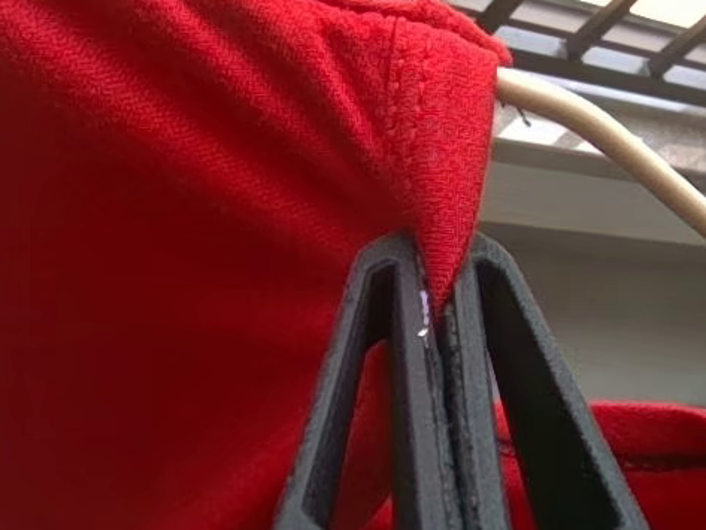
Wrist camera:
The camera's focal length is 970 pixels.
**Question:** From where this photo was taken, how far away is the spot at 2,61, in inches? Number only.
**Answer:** 6

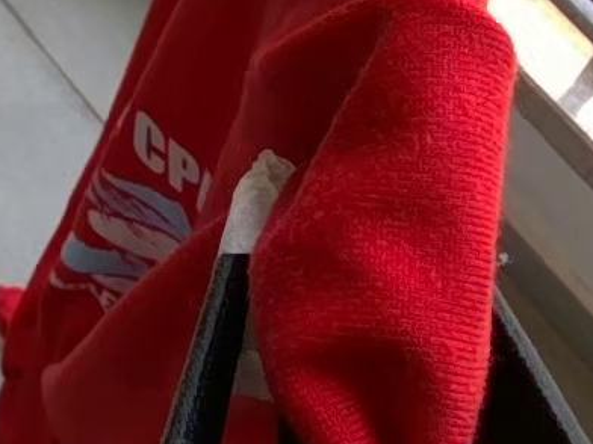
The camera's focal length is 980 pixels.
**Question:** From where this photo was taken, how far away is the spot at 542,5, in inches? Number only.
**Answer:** 34

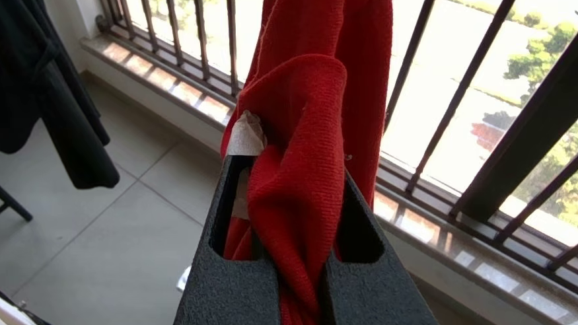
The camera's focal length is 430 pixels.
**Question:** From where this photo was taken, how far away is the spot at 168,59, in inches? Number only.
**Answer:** 59

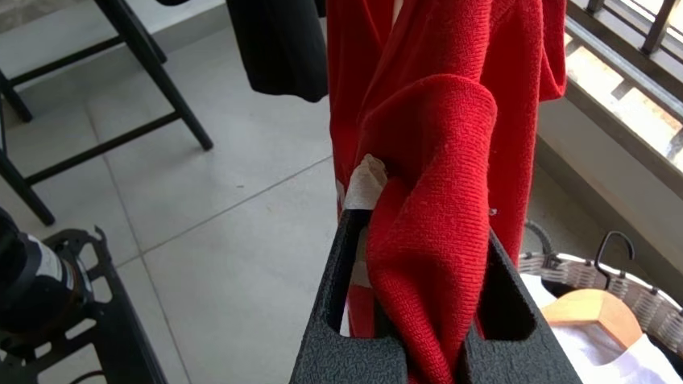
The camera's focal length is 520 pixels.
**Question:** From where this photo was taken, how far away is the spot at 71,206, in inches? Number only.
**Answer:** 49

